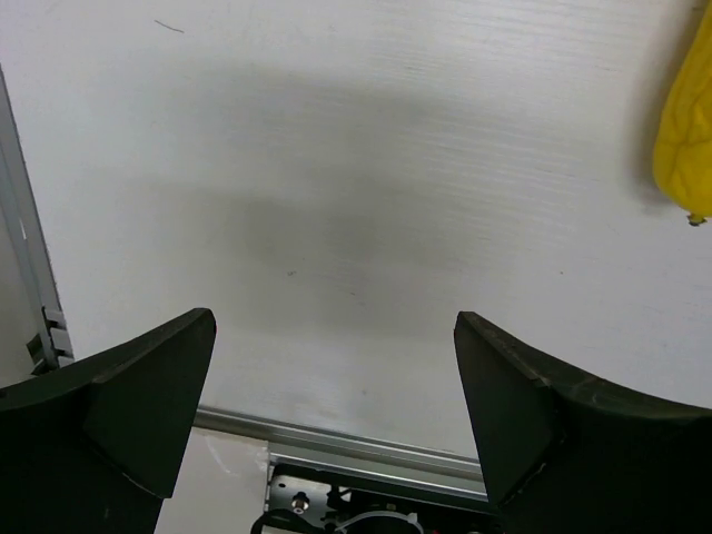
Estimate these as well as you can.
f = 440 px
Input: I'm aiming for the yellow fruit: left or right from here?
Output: right
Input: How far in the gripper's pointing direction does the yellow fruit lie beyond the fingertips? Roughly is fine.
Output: 7 centimetres
